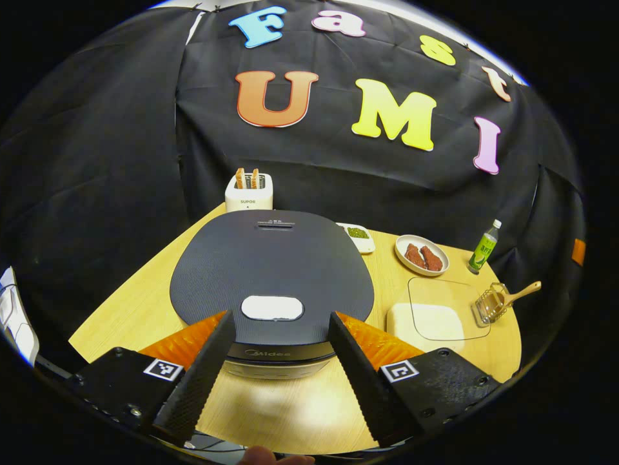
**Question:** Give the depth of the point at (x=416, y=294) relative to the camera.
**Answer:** 16.4 in

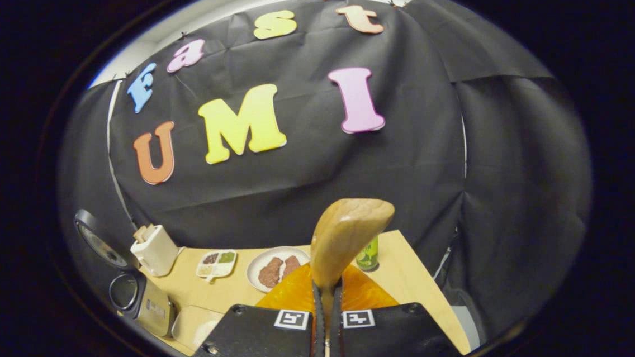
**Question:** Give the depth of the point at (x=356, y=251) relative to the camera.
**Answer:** 3.4 in

